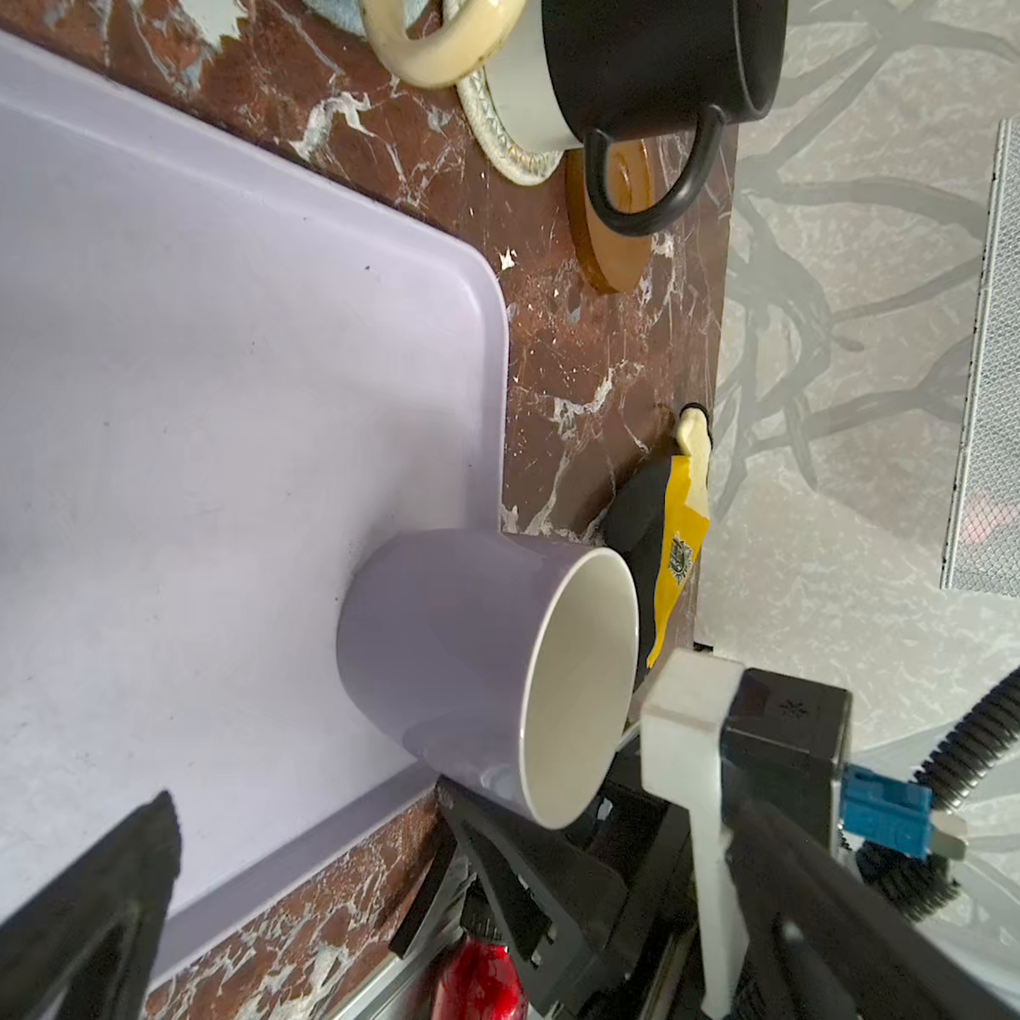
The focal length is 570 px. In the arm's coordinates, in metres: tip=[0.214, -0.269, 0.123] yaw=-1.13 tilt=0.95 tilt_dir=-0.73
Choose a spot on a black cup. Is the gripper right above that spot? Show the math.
Black cup: pixel (656, 65)
Spot straight below the gripper: (133, 666)
Error right in the image: about 0.160 m
Error up in the image: about 0.183 m
Image right, in the arm's axes = (cos(yaw), sin(yaw)) = (cos(-1.13), sin(-1.13)) = (0.427, -0.904)
Image up, in the arm's axes = (-sin(yaw), cos(yaw)) = (0.904, 0.427)
Move = error right * image right + error up * image up = 0.160 * (0.427, -0.904) + 0.183 * (0.904, 0.427) = (0.234, -0.066) m
Goal = tip + move = (0.214, -0.269) + (0.234, -0.066) = (0.448, -0.335) m
Length of the move = sqrt(0.234^2 + (-0.066)^2) = 0.243 m
Lined up (within 0.02 m)? 0.243 >= 0.02, so no
